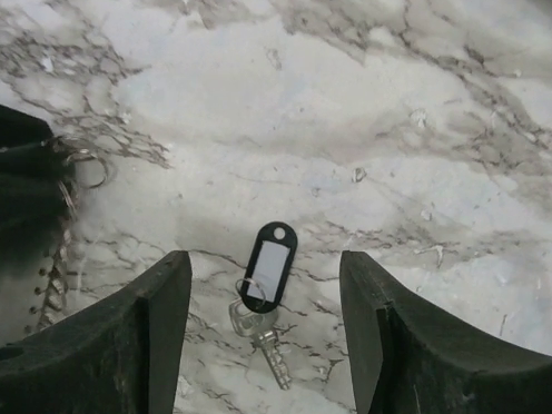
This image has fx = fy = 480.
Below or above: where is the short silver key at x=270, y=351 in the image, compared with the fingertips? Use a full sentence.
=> In the image, the short silver key at x=270, y=351 is below the fingertips.
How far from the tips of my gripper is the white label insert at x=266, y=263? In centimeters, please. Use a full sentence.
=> The white label insert at x=266, y=263 lies roughly 10.7 centimeters from the fingertips.
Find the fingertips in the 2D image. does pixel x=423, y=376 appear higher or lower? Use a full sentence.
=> In the 2D image, pixel x=423, y=376 appears lower than the fingertips.
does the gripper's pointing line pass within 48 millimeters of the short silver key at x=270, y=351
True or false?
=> False
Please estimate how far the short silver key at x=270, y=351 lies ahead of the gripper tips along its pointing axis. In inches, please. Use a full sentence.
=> The remaining forward travel before the fingers are even with the short silver key at x=270, y=351 is 0.8 inches.
